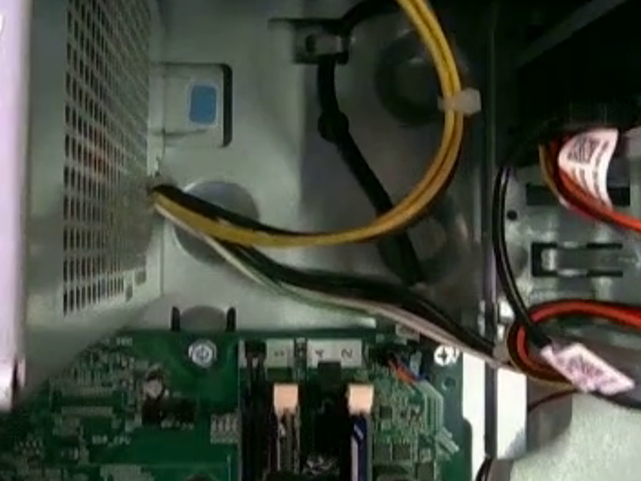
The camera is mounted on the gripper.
> At what distance from the camera does the white slot latch at [360, 398] appear? (Unit: cm) A rough figure will do. Answer in a sentence.
I'd estimate 20 cm.
> Tell me the distance from the viewpoint to the strip at [360, 476]. (Unit: cm) A rough figure will do. Tell me briefly.
Approximately 20 cm.
> Which of the surface at [128, 169] or the surface at [285, 222] is the shorter distance from the camera? Tell me briefly.
the surface at [128, 169]
